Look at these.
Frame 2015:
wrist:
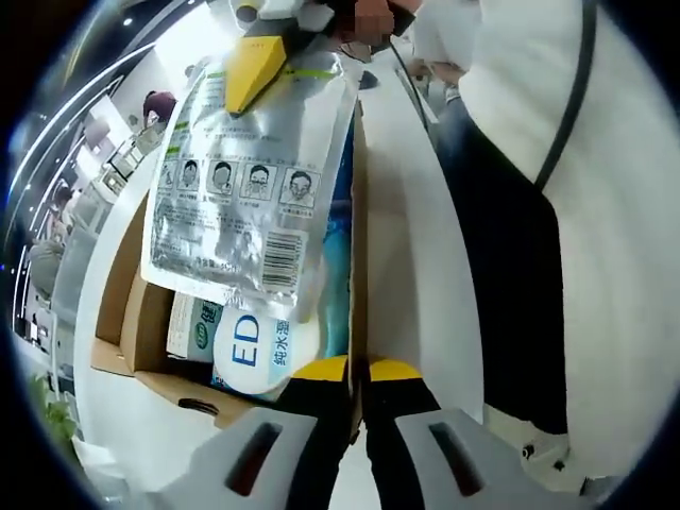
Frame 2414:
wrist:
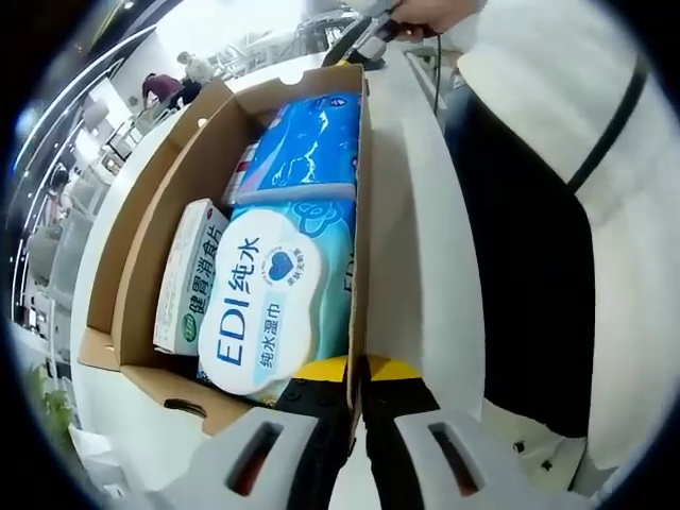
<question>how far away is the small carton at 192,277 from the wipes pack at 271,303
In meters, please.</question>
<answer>0.073</answer>
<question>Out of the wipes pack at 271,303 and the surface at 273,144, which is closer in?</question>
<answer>wipes pack at 271,303</answer>
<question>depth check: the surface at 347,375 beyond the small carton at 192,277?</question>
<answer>no</answer>
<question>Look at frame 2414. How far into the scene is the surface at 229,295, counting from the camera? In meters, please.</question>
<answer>0.114</answer>
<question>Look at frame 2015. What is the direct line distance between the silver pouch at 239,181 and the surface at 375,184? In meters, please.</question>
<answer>0.174</answer>
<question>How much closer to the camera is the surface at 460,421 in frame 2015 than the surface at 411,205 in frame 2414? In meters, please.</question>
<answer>0.145</answer>
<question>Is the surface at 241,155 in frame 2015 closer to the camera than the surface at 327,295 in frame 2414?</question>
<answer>yes</answer>
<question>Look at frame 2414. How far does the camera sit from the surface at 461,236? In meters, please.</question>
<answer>0.176</answer>
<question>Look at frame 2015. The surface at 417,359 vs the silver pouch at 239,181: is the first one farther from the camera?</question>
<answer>yes</answer>
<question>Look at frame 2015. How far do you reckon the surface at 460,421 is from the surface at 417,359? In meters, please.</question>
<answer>0.111</answer>
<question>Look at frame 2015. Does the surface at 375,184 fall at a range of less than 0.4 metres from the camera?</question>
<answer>yes</answer>
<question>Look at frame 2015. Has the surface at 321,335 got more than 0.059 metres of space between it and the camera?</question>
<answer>yes</answer>
